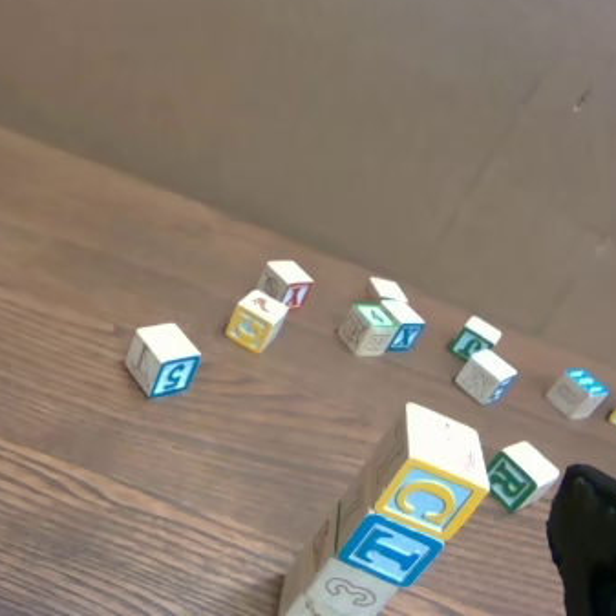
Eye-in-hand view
Operator: Which way should I jog the tool to line it up with the pale wooden cube at 525,476, left or right?
1) left
2) right
Robot: 2
Operator: To center the gripper on the pale J-printed cube at 163,359, go left or right?
1) left
2) right
Robot: 1
Operator: If we only count the gripper's forward direction, how far is the pale J-printed cube at 163,359 from the fingertips?
1) 8.5 inches
2) 6.0 inches
Robot: 1
Operator: Project the fingertip-to-pale wooden cube at 525,476 vector onto the approach axis: how long is it?
1) 3.9 inches
2) 8.4 inches
3) 2.7 inches
4) 5.7 inches
Robot: 2
